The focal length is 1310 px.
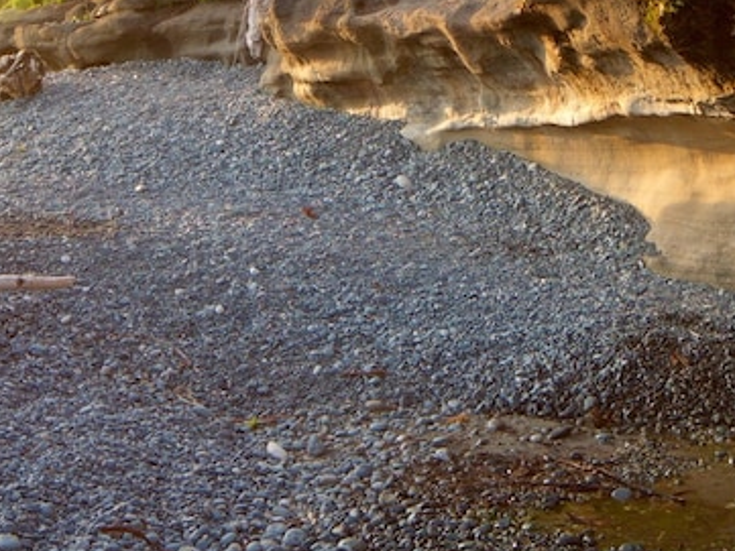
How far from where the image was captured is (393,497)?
6610 mm

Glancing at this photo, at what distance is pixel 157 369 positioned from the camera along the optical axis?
837 cm

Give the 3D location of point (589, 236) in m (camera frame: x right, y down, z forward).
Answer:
(1.87, -0.32, 10.88)

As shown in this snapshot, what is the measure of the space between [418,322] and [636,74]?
111 inches

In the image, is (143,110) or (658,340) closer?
(658,340)

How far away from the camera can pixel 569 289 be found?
970cm

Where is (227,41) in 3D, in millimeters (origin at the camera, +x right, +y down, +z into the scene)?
(-1895, -3208, 18009)

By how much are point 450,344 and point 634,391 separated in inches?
53.0

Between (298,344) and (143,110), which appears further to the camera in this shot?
(143,110)

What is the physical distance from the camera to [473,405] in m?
7.98

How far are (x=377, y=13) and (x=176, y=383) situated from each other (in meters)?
6.28

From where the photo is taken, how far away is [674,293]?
949 centimetres

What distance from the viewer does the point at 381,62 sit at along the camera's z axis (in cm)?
1370

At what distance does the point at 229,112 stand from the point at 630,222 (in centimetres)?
592

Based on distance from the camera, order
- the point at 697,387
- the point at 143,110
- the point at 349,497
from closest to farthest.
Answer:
the point at 349,497 < the point at 697,387 < the point at 143,110

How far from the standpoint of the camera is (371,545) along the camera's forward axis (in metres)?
6.11

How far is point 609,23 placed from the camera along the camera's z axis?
9856 mm

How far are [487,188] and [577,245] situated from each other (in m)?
1.58

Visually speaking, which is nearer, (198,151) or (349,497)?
(349,497)

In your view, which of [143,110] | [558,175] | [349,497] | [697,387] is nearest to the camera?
[349,497]

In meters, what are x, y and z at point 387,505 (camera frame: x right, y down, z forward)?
(0.11, 1.12, 6.52)

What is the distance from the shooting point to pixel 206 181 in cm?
1305

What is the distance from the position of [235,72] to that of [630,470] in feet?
37.1
